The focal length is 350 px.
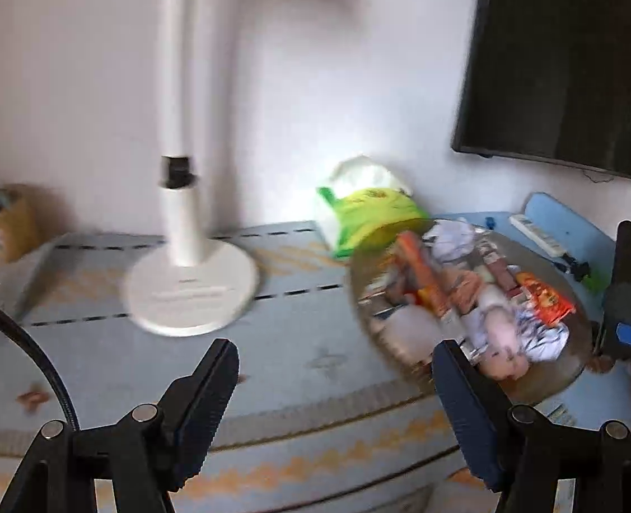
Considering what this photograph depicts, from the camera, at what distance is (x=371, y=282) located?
1.009ft

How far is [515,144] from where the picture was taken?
1.315ft

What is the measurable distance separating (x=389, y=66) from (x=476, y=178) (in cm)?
26.2

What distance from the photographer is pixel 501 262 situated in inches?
12.59

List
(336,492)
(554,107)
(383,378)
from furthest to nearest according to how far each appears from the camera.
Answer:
(554,107) → (383,378) → (336,492)

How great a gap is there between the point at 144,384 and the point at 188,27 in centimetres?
31.6

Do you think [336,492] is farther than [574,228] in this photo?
No

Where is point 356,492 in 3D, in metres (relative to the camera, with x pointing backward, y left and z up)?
(-0.207, -0.027, -0.171)

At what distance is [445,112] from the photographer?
45.0cm

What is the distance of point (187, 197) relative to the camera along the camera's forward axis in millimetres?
328

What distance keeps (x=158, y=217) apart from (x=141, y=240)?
40 millimetres

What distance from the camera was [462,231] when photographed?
366 mm

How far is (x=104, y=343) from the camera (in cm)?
28.9

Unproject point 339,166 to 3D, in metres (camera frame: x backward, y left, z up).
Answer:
(-0.428, -0.029, 0.115)

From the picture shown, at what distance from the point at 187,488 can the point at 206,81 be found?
39.1 cm

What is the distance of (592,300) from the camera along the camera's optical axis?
0.403 m

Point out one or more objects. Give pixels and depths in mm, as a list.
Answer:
- white desk lamp (185, 195): 326 mm
- TV (571, 33): 309 mm
- round woven tray (555, 380): 223 mm

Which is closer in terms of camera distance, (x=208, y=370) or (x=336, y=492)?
(x=208, y=370)
